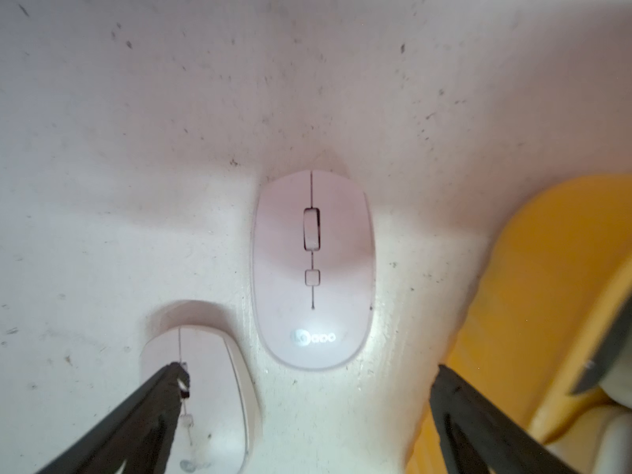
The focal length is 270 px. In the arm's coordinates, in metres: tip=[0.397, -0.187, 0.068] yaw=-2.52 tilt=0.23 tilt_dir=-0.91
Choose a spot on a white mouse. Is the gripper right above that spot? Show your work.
White mouse: pixel (217, 431)
Spot straight below the gripper: (304, 335)
Gap right in the picture ≈ -0.047 m
Gap up in the picture ≈ -0.057 m
Picture right, in the arm's axes = (cos(yaw), sin(yaw)) = (cos(-2.52), sin(-2.52)) = (-0.813, -0.582)
Picture up, in the arm's axes = (-sin(yaw), cos(yaw)) = (0.582, -0.813)
Move = gap right * picture right + gap up * picture up = -0.047 * (-0.813, -0.582) + (-0.057) * (0.582, -0.813) = (0.005, 0.074) m
Target = tip + move = (0.397, -0.187) + (0.005, 0.074) = (0.402, -0.113) m
Length of the move = sqrt(0.005^2 + 0.074^2) = 0.074 m
Lined up (within 0.02 m)? 0.074 >= 0.02, so no
